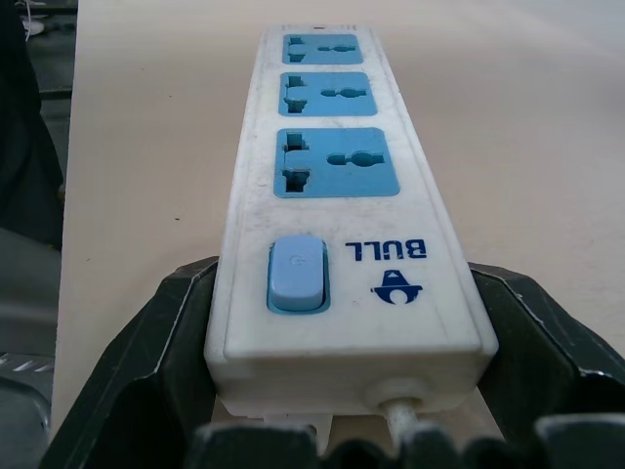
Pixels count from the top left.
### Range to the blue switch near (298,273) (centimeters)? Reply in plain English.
The blue switch near (298,273) is at a depth of 7.2 centimeters.

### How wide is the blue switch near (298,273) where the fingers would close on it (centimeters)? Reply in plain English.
Width-wise, the blue switch near (298,273) comes in at 1.1 centimeters.

